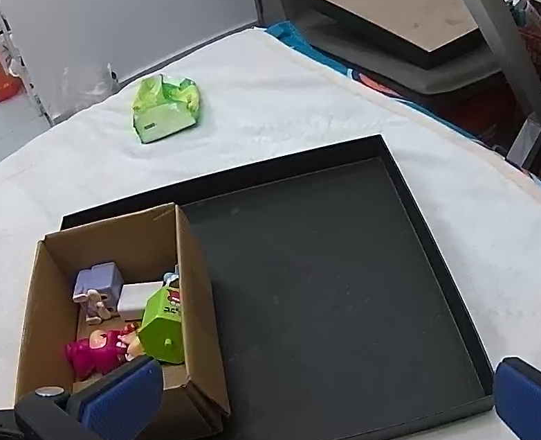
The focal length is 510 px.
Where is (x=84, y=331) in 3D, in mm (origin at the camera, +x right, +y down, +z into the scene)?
(-201, 117, 518)

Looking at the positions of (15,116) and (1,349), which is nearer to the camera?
(1,349)

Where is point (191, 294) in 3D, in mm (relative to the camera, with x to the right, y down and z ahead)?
(-70, 64, 443)

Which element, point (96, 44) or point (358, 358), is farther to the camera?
point (96, 44)

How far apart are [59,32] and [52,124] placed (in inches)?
14.16

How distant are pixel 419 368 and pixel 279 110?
0.473 metres

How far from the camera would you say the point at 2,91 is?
86.09 inches

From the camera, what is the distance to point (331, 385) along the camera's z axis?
44.3 cm

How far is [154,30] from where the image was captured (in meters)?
1.869

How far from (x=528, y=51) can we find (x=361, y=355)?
0.592 meters

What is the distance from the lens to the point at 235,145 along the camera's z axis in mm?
739

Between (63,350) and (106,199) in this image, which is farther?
(106,199)

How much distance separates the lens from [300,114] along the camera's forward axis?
76.1cm

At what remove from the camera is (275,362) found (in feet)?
1.543

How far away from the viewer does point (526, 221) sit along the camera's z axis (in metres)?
0.523

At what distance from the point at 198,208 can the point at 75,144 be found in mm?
350

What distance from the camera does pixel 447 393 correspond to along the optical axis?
413mm

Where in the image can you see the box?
(201,319)
